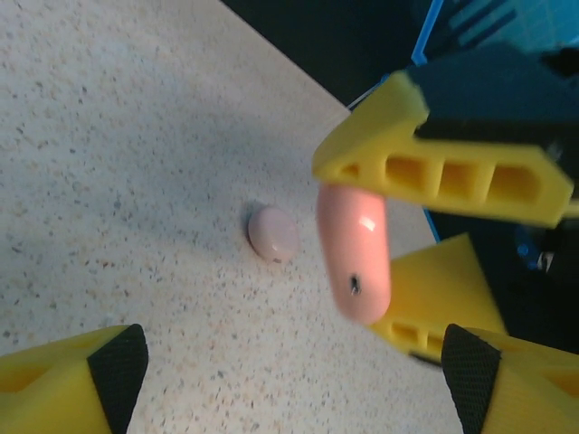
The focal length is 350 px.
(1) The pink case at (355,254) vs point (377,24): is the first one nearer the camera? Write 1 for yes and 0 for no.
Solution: 1
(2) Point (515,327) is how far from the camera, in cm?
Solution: Close to 11.1cm.
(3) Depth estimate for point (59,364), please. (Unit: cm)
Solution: I'd estimate 6.9cm.
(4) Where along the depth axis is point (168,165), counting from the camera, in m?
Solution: 0.255m from the camera.
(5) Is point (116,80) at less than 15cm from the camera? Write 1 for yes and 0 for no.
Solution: 0
